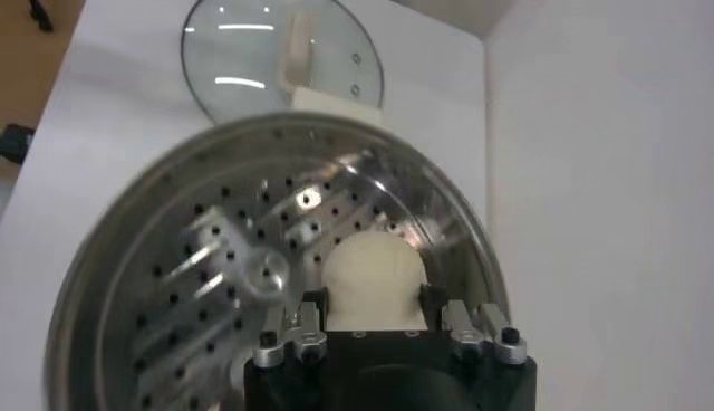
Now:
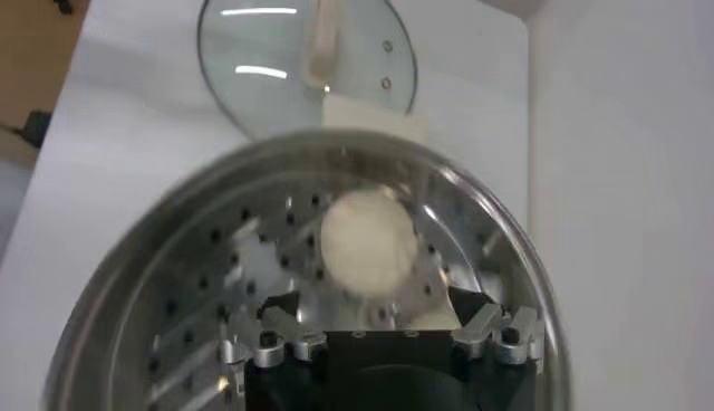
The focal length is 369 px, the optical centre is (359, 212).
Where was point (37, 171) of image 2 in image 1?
[24, 167]
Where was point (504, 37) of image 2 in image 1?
[463, 53]
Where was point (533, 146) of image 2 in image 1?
[491, 150]
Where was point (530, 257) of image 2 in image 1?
[474, 226]
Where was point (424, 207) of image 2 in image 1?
[388, 193]
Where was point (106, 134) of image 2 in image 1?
[93, 131]
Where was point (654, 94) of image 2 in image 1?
[587, 99]
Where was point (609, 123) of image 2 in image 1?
[553, 126]
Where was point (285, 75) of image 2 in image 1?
[262, 85]
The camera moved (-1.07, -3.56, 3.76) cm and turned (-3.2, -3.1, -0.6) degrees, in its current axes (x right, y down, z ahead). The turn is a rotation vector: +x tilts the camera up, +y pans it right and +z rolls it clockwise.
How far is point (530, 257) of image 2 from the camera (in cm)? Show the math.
In image 1: (474, 226)
Lens distortion: small
With the camera's turn undone = (474, 226) rotated by (3.2, 3.1, 0.6) degrees = (496, 207)
Disparity in y = 207 - 257 = -50 px
Pixels from centre = 207 - 212 = -5 px
Depth = (focal length · move down - pixels from centre · move ahead) / disparity = (369 · (-3.56) - (-5) · 3.76) / (-50) = (-1313.64 - (-18.8)) / (-50) = -1294.84 / (-50) = 25.9 cm
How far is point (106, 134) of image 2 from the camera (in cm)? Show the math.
In image 1: (93, 131)
Lens distortion: small
With the camera's turn undone = (93, 131) rotated by (3.2, 3.1, 0.6) degrees = (120, 110)
Disparity in y = 110 - 134 = -24 px
Pixels from centre = 110 - 212 = -102 px
Depth = (focal length · move down - pixels from centre · move ahead) / disparity = (369 · (-3.56) - (-102) · 3.76) / (-24) = (-1313.64 - (-383.52)) / (-24) = -930.12 / (-24) = 38.8 cm
